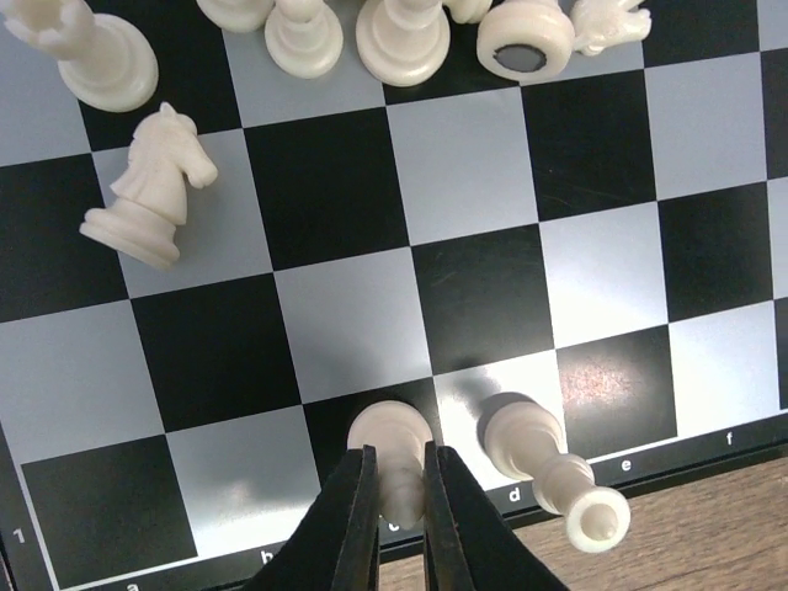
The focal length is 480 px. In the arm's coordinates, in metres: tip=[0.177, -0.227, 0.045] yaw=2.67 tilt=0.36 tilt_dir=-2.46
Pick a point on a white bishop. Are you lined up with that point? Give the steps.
White bishop: pixel (393, 434)
Going straight down, the gripper lands at: (402, 475)
Error right in the image ~ 0.000 m
Error up in the image ~ 0.004 m
Image right, in the arm's axes = (cos(yaw), sin(yaw)) = (cos(2.67), sin(2.67)) = (-0.891, 0.454)
Image up, in the arm's axes = (-sin(yaw), cos(yaw)) = (-0.454, -0.891)
Move = error right * image right + error up * image up = 0.000 * (-0.891, 0.454) + 0.004 * (-0.454, -0.891) = (-0.002, -0.004) m
New position = tip + move = (0.177, -0.227) + (-0.002, -0.004) = (0.175, -0.231) m
Length of the move = sqrt((-0.002)**2 + (-0.004)**2) = 0.004 m
Lined up (within 0.02 m)? 0.004 < 0.02, so yes
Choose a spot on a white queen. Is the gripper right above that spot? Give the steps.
White queen: pixel (548, 464)
Going straight down, the gripper lands at: (402, 475)
Error right in the image ~ 0.030 m
Error up in the image ~ 0.002 m
Image right, in the arm's axes = (cos(yaw), sin(yaw)) = (cos(2.67), sin(2.67)) = (-0.891, 0.454)
Image up, in the arm's axes = (-sin(yaw), cos(yaw)) = (-0.454, -0.891)
Move = error right * image right + error up * image up = 0.030 * (-0.891, 0.454) + 0.002 * (-0.454, -0.891) = (-0.028, 0.012) m
New position = tip + move = (0.177, -0.227) + (-0.028, 0.012) = (0.149, -0.215) m
Length of the move = sqrt((-0.028)**2 + 0.012**2) = 0.030 m
Lined up (within 0.02 m)? 0.030 >= 0.02, so no
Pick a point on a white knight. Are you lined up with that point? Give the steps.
White knight: pixel (149, 191)
Going straight down, the gripper lands at: (402, 475)
Error right in the image ~ -0.048 m
Error up in the image ~ 0.056 m
Image right, in the arm's axes = (cos(yaw), sin(yaw)) = (cos(2.67), sin(2.67)) = (-0.891, 0.454)
Image up, in the arm's axes = (-sin(yaw), cos(yaw)) = (-0.454, -0.891)
Move = error right * image right + error up * image up = -0.048 * (-0.891, 0.454) + 0.056 * (-0.454, -0.891) = (0.017, -0.072) m
New position = tip + move = (0.177, -0.227) + (0.017, -0.072) = (0.194, -0.299) m
Length of the move = sqrt(0.017**2 + (-0.072)**2) = 0.074 m
Lined up (within 0.02 m)? 0.074 >= 0.02, so no
